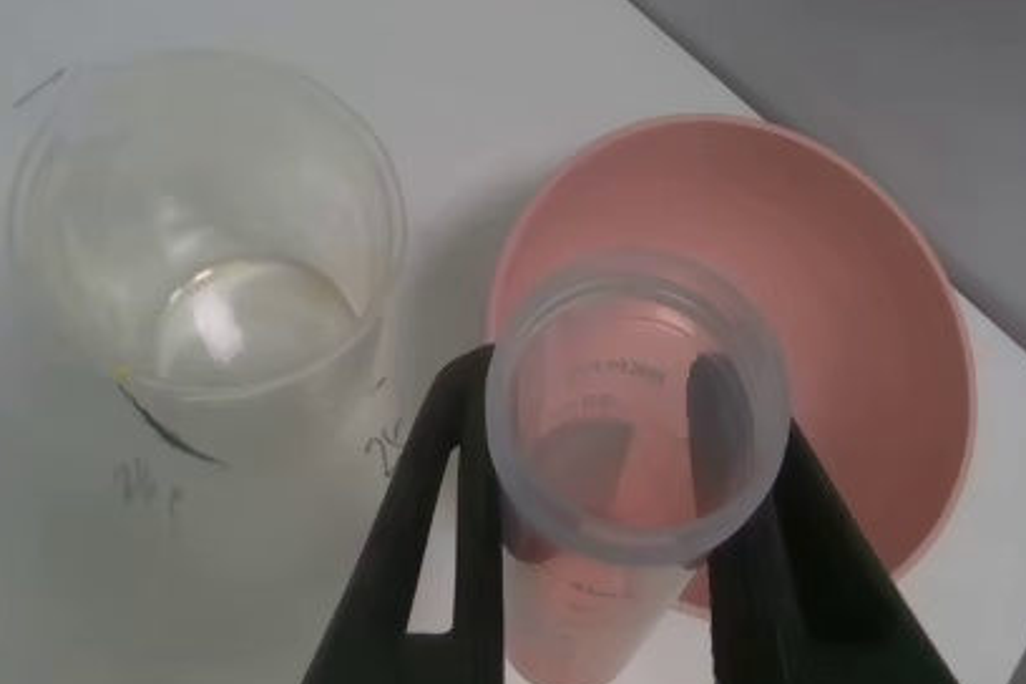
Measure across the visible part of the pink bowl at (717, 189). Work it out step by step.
Physical size ≈ 14.4 cm
Opposite edges: (552, 179), (972, 426)
Size in the image = √((972 - 552)² + (426 - 179)²) = 487 px
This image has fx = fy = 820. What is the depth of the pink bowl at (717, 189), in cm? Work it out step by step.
Depth = focal length · physical size / size in the image = 820 · 14.4 / 487 = 24.2 cm
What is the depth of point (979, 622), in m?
0.314
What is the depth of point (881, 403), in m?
0.268
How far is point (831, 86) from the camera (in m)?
0.310
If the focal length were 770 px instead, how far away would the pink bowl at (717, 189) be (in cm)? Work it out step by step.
Depth = focal length · physical size / size in the image = 770 · 14.4 / 487 = 22.8 cm
